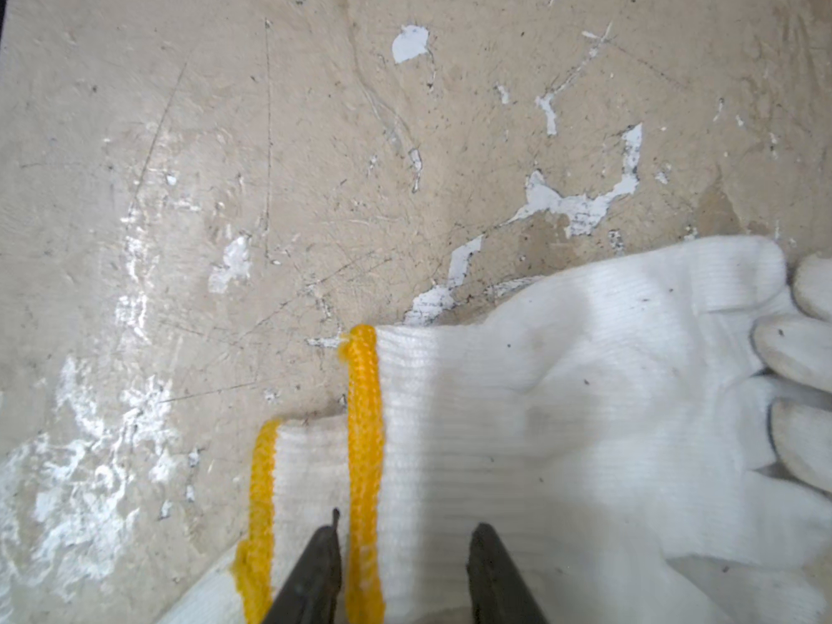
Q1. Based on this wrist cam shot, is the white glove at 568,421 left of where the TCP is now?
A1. No.

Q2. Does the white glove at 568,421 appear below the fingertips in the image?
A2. No.

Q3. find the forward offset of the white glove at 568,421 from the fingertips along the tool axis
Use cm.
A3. About 3.8 centimeters.

